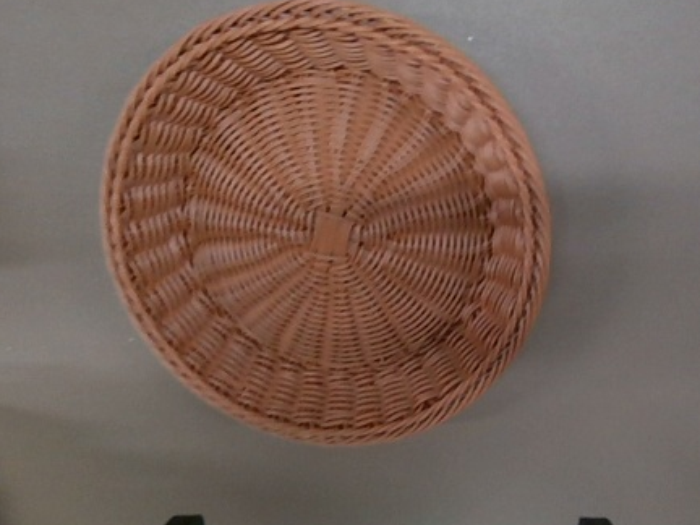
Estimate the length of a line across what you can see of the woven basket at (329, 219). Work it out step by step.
Actual size ≈ 28.5 cm
Opposite edges: (104, 221), (548, 221)
Apparent size = 548 - 104 = 444 px
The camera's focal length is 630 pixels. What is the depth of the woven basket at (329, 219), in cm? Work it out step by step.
Depth = focal length * actual size / apparent size = 630 * 28.5 / 444 = 40.4 cm
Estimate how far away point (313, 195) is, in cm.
43.0
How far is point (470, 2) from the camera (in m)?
0.401
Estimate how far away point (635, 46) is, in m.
0.405
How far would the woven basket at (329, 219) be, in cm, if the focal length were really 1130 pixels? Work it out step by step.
Depth = focal length * actual size / apparent size = 1130 * 28.5 / 444 = 72.5 cm
